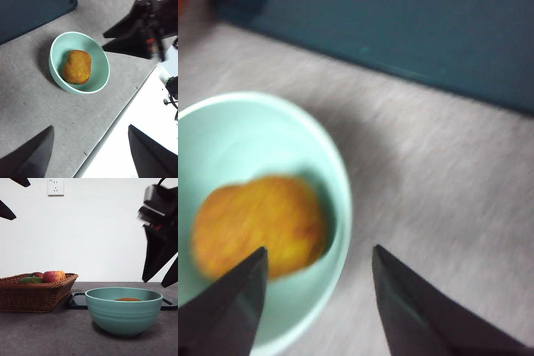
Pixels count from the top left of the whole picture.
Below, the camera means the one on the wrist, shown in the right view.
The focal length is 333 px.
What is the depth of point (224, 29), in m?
0.243
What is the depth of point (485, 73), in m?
0.187
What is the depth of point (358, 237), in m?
0.193
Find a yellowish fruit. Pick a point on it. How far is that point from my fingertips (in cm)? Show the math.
Where the fingertips would meet: at (320, 257), depth ≈ 12.3 cm
Yellowish fruit: at (256, 226), depth ≈ 16.3 cm
Ahead = object depth - fingertip depth = 16.3 - 12.3 = 4.0 cm
Right of the fingertips ≈ -3.1 cm
Down from the fingertips ≈ -0.5 cm
Straight-line distance = sqrt(ahead^2 + right^2 + down^2) = sqrt(4.0^2 + (-3.1)^2 + (-0.5)^2) = 5.1 cm
